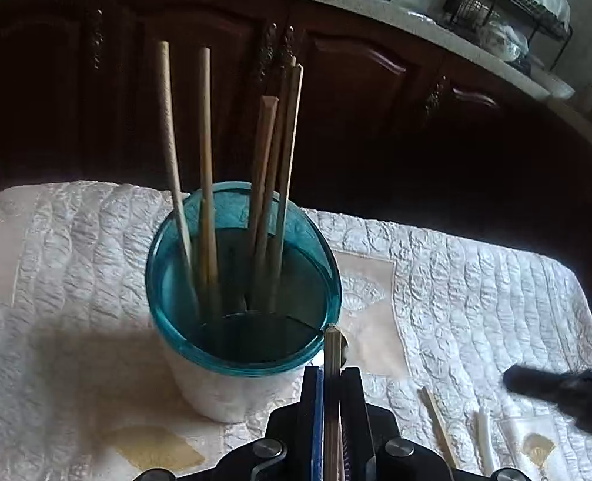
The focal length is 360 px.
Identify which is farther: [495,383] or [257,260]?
[495,383]

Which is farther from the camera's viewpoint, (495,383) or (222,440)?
(495,383)

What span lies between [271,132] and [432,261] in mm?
275

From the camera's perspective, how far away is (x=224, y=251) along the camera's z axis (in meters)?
0.253

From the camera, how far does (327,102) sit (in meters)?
0.871

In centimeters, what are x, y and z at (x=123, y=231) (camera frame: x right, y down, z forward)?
(-16.4, -1.3, 31.8)

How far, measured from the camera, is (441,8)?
3.850ft

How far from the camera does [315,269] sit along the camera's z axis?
0.246 m

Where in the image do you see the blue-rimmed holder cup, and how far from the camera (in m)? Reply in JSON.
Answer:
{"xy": [216, 385], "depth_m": 0.189}

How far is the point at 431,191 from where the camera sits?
3.649 ft

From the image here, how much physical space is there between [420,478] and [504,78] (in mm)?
1067

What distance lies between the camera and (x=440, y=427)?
0.961 feet

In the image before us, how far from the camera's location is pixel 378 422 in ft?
0.294

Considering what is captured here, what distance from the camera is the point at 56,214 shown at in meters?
0.302

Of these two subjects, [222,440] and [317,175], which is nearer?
[222,440]

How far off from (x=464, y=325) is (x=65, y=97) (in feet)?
3.141

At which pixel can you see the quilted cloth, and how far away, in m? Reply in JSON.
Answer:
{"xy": [39, 320], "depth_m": 0.254}

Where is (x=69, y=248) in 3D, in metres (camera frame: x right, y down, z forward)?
(-0.214, 0.000, 0.296)

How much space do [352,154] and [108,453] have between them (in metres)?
0.922
